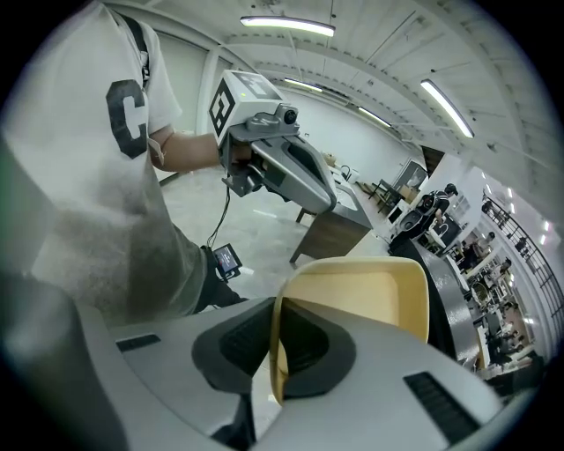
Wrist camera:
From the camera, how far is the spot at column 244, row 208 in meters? That's 1.97 m.
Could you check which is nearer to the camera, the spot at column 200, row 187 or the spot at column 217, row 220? The spot at column 217, row 220 is in front.
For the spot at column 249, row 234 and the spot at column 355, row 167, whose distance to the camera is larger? The spot at column 355, row 167, it's more distant.
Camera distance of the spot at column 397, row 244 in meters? About 2.39 m.
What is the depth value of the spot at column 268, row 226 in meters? Maybe 1.83 m.
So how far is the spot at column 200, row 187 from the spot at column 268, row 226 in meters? roughly 1.43 m
